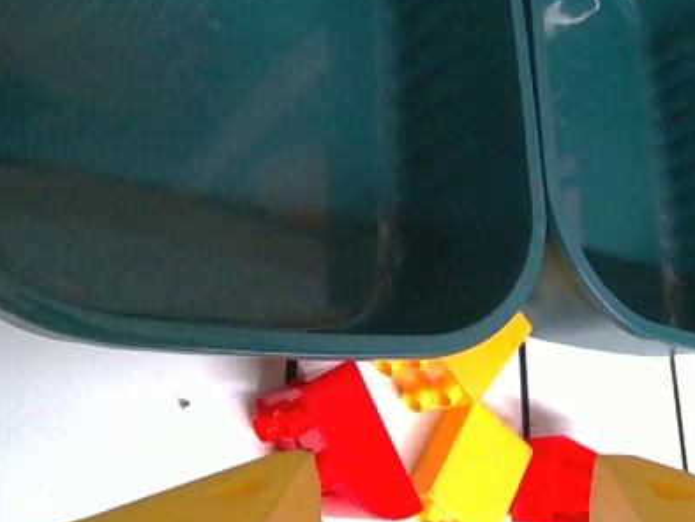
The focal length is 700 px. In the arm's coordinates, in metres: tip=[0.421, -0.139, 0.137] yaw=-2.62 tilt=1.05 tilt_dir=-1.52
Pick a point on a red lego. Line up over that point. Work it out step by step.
Red lego: at (325, 415)
Going straight down, the gripper lands at: (159, 514)
Gap right in the picture ≈ 0.031 m
Gap up in the picture ≈ 0.026 m
Picture right, in the arm's axes = (cos(yaw), sin(yaw)) = (cos(-2.62), sin(-2.62)) = (-0.867, -0.498)
Picture up, in the arm's axes = (-sin(yaw), cos(yaw)) = (0.498, -0.867)
Move = gap right × picture right + gap up × picture up = 0.031 × (-0.867, -0.498) + 0.026 × (0.498, -0.867) = (-0.014, -0.038) m
Goal = tip + move = (0.421, -0.139) + (-0.014, -0.038) = (0.407, -0.177) m
Length of the move = √((-0.014)² + (-0.038)²) = 0.040 m
Lined up before the move (within 0.02 m)? 0.040 ≥ 0.02, so no
